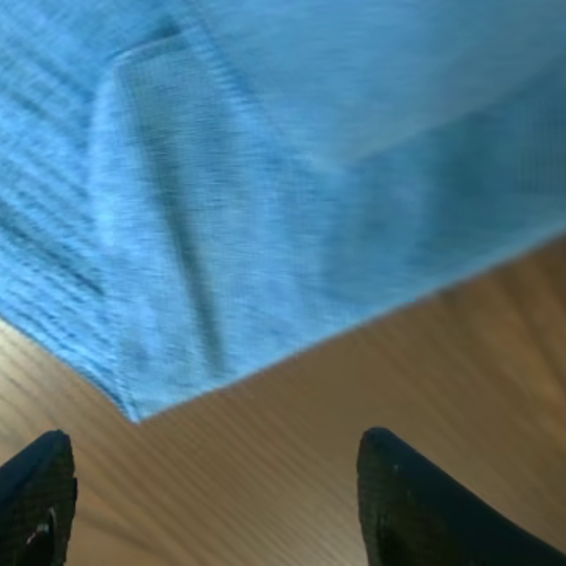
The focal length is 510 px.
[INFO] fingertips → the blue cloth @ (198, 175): 4 inches
